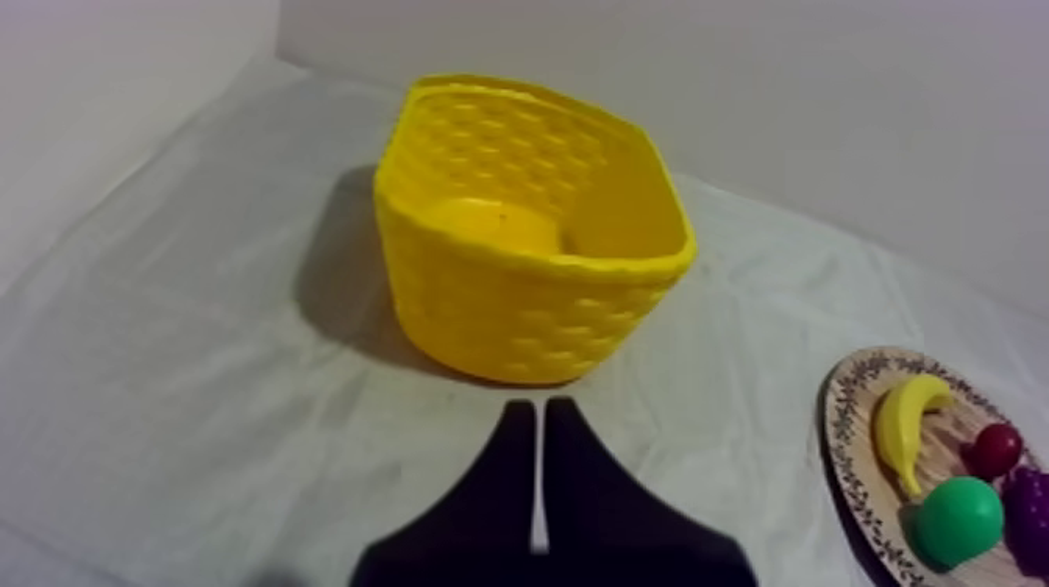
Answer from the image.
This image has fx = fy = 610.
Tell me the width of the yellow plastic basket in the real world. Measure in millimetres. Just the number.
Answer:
171
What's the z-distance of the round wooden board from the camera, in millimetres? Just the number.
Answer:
488
